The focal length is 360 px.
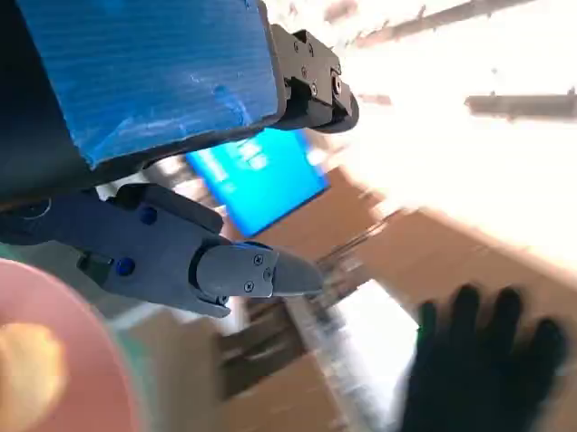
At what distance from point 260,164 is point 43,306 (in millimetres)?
944

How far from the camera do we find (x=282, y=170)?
1.231 m

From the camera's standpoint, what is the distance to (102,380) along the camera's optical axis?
323 millimetres

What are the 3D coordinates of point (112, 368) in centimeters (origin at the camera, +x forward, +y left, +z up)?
(32.7, 16.4, -14.2)

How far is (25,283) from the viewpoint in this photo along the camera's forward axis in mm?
279

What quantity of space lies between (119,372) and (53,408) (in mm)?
56

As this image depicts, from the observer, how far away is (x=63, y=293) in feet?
1.000

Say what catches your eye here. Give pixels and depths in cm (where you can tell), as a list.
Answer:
- bread (24, 379)
- pink bowl (95, 372): 32.3 cm

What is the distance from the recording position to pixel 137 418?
1.045ft

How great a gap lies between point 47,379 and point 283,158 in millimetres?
997

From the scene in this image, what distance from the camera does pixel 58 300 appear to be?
0.303m

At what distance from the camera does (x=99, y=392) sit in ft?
1.046

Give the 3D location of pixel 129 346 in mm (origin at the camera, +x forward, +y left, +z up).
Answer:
(550, 249, -204)

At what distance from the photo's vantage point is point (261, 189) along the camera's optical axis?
1.226 m
